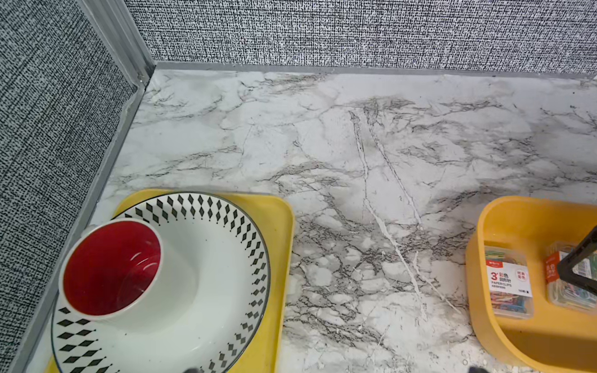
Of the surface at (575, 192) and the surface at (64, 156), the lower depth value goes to the surface at (575, 192).
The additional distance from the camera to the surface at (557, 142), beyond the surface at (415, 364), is 5 inches.
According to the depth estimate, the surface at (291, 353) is 11 inches from the camera.
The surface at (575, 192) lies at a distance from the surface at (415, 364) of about 12 inches.
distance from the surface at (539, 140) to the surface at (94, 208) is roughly 25 inches
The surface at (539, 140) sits 16 inches from the camera.
